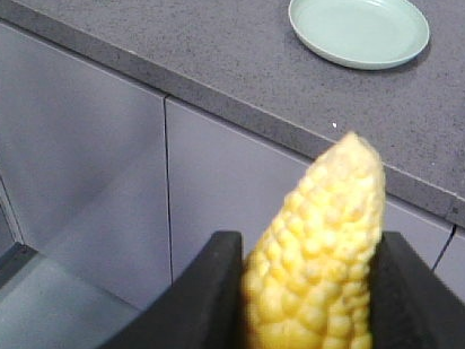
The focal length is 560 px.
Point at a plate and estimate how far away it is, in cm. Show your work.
Pixel: (356, 24)
Endpoints: (291, 2), (424, 47)
Size in the image = √((424 - 291)² + (47 - 2)²) = 140 px
Actual size ≈ 19.6 cm
Distance = focal length · actual size / size in the image = 560 · 19.6 / 140 = 78.4 cm
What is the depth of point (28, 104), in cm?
89.3
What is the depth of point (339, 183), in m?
0.111
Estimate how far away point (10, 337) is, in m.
1.291
